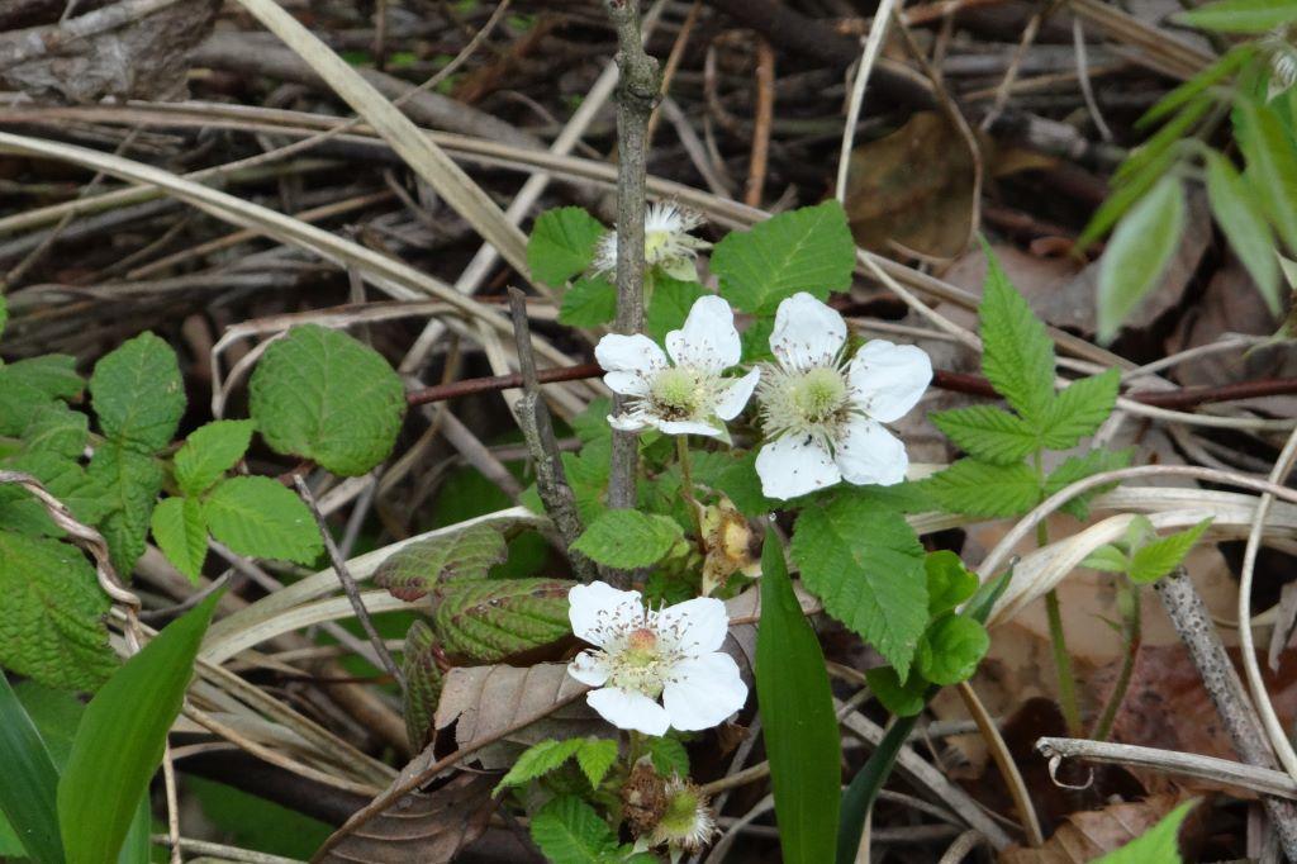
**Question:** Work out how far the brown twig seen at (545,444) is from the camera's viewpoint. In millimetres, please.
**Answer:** 359

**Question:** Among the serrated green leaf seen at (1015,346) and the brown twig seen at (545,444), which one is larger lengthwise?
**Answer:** brown twig

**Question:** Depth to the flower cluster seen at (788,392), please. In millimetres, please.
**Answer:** 346

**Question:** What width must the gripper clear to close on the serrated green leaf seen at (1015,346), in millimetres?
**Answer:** 14

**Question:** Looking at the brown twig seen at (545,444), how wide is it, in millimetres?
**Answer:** 5

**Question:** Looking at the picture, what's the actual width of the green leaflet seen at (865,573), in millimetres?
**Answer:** 21

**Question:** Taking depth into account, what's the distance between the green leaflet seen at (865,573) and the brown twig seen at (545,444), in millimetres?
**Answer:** 70

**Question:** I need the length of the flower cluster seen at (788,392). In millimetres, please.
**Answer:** 60

